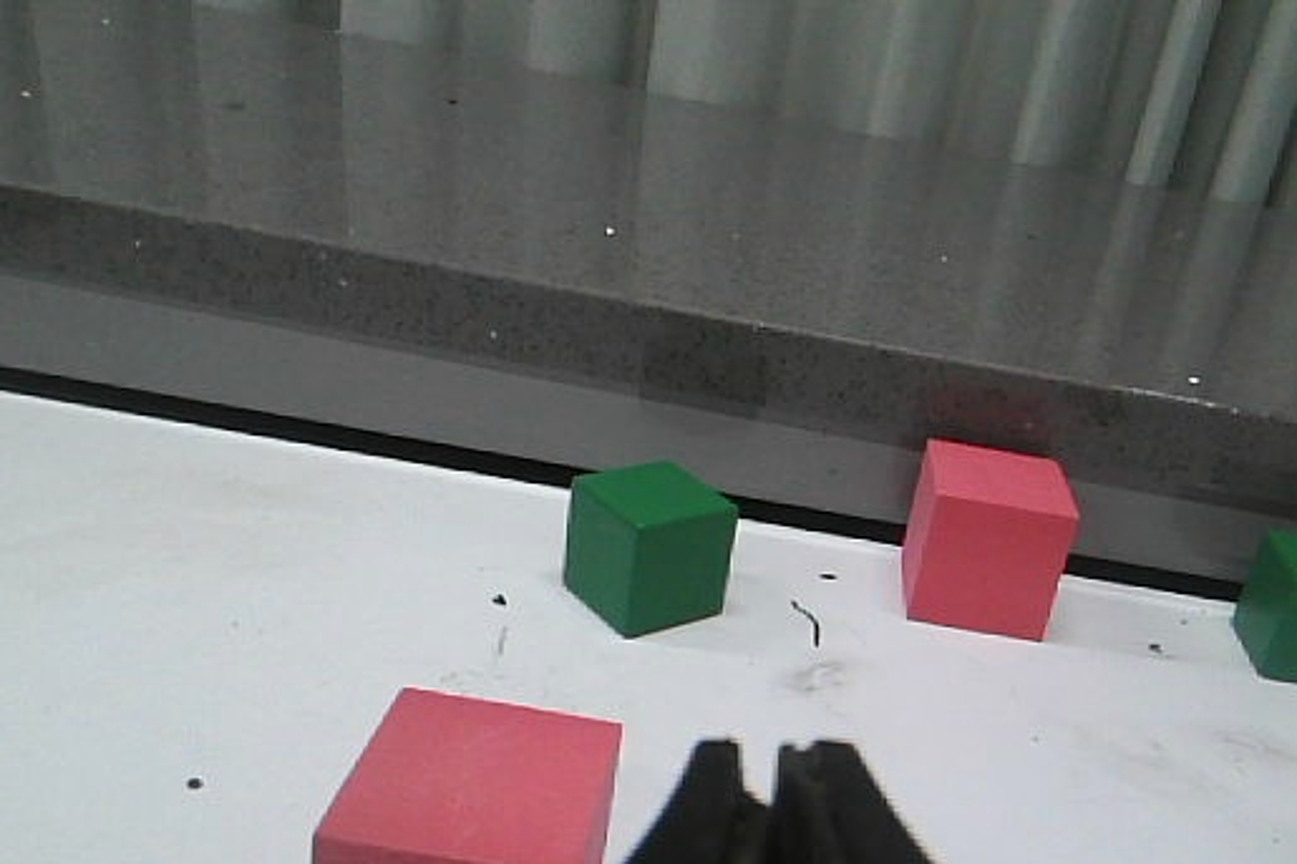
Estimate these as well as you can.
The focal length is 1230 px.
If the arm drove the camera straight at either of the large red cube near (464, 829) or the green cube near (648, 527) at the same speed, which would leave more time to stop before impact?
the green cube
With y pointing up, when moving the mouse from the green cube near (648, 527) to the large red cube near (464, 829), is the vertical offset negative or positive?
negative
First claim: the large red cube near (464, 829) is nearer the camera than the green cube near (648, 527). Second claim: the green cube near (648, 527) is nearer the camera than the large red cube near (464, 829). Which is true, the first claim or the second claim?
the first claim
